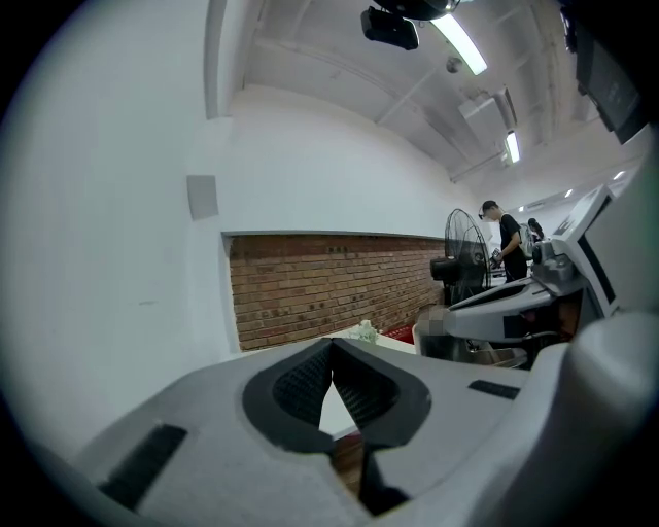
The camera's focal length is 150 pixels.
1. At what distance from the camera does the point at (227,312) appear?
Approximately 744 millimetres
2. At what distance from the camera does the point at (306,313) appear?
Approximately 1063 millimetres
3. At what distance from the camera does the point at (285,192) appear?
Approximately 968 millimetres
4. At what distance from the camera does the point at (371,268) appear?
Approximately 1388 millimetres
